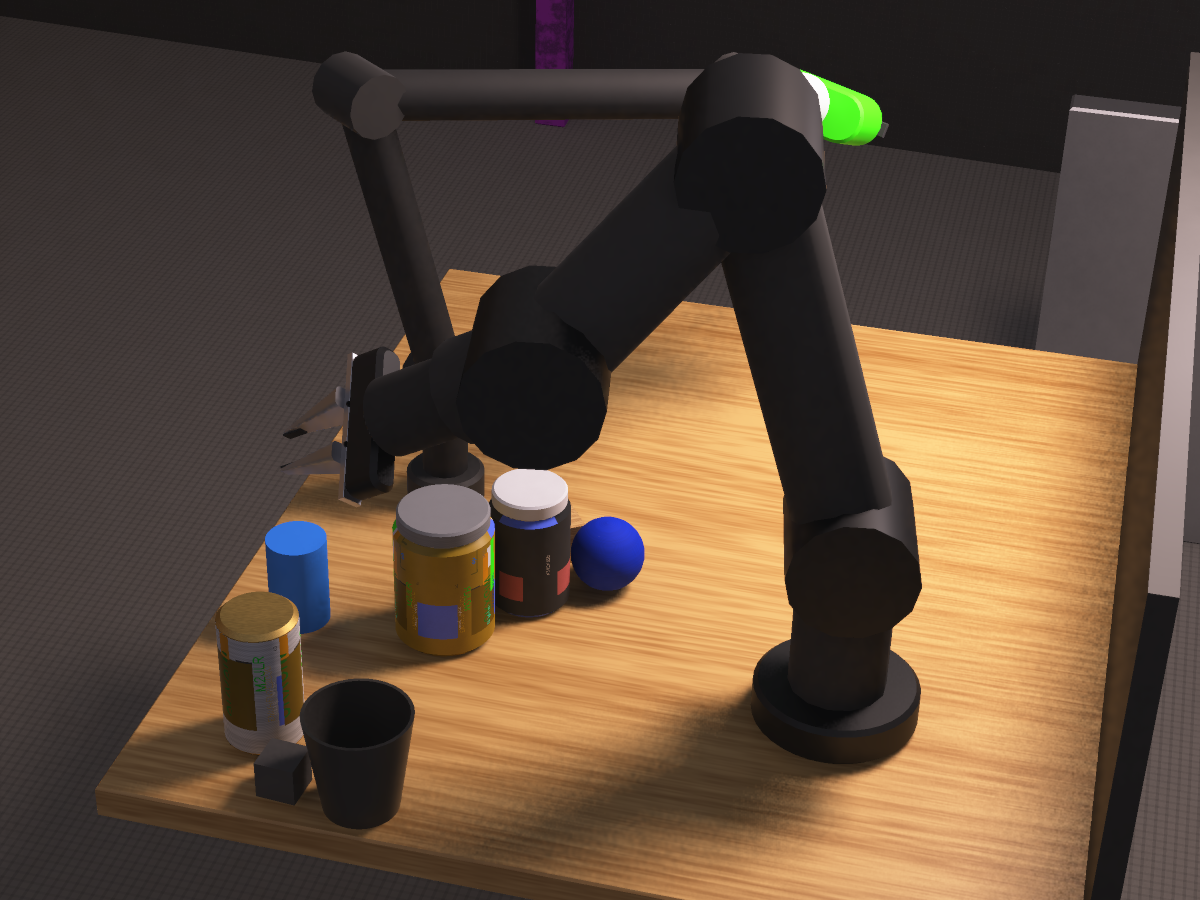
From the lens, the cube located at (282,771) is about 176 centimeters away.
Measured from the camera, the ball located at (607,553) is 198 centimeters away.
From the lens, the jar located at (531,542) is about 194 centimeters away.
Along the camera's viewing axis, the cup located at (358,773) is 171 centimeters out.
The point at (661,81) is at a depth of 193 centimeters.
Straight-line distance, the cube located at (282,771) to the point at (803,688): 43 centimeters.
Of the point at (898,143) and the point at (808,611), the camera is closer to the point at (808,611).
